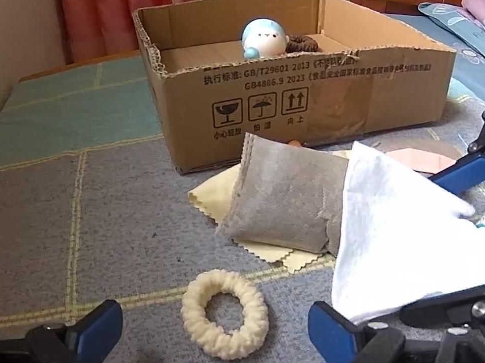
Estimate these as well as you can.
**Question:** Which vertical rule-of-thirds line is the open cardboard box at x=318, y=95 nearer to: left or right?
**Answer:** right

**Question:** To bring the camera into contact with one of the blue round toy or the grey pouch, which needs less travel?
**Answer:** the grey pouch

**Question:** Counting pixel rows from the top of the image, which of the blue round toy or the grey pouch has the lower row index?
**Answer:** the blue round toy

